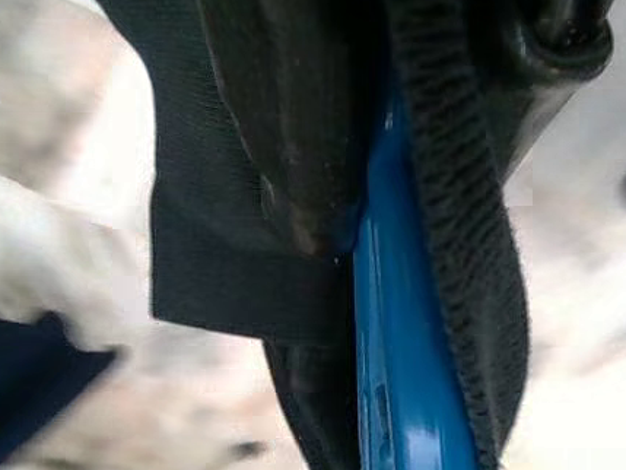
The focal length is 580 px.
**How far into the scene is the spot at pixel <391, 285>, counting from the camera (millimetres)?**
62 mm

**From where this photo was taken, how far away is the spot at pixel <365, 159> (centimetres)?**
6.8 cm

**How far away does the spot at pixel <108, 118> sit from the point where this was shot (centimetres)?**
88.2 cm

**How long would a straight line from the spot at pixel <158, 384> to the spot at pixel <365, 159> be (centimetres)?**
101.8 cm

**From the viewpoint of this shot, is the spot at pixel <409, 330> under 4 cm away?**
nope

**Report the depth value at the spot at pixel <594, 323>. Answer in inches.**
30.0 in

